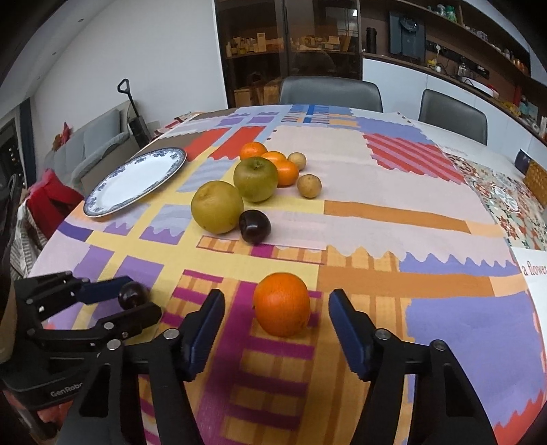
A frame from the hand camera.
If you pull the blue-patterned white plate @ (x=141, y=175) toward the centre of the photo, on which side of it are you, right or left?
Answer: right
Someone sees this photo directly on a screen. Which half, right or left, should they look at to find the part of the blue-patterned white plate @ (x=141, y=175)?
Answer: left
